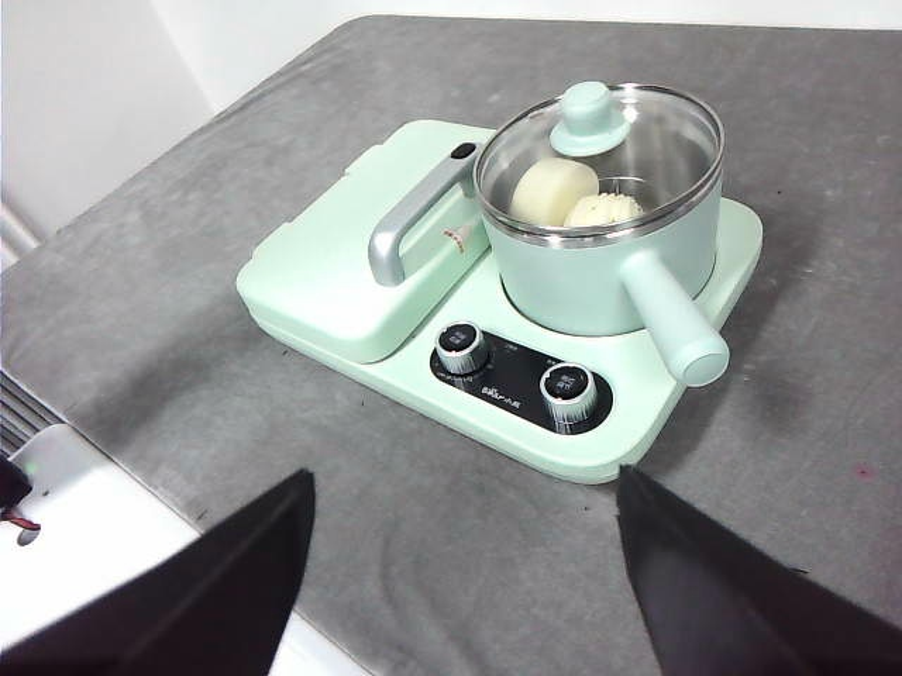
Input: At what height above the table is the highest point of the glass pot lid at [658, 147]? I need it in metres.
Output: 0.186
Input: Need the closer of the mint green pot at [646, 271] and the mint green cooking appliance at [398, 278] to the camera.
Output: mint green pot
